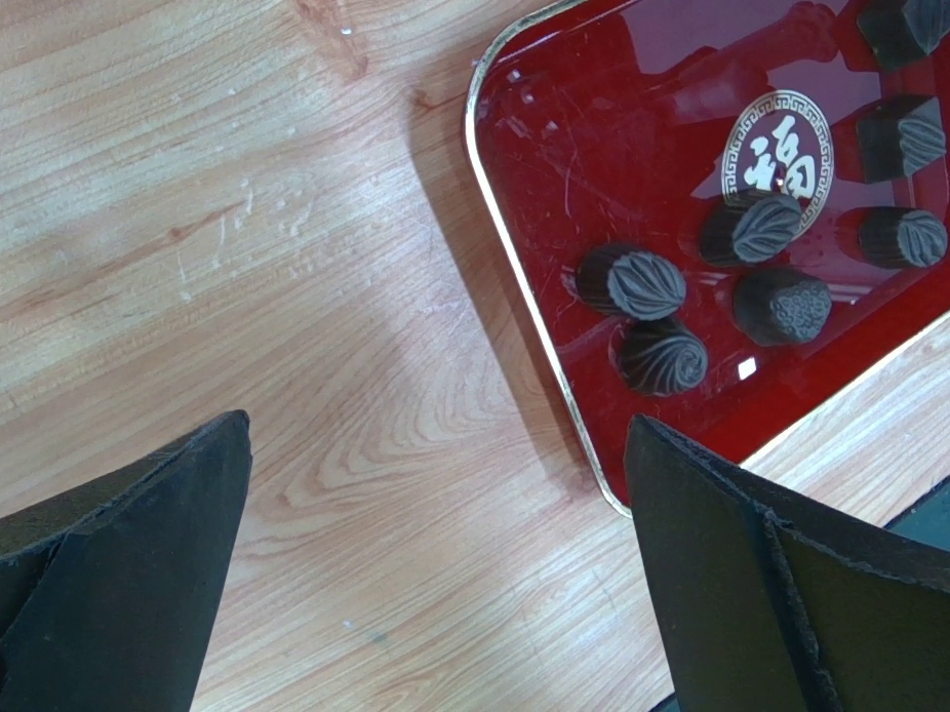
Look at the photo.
Viewed in portrait after a clockwise quarter-turn, does the glossy red tray at <679, 64> lie toward the top or bottom?
bottom
To retreat from the glossy red tray at <679, 64>, should a gripper at the image's centre head left or right in the picture?
left
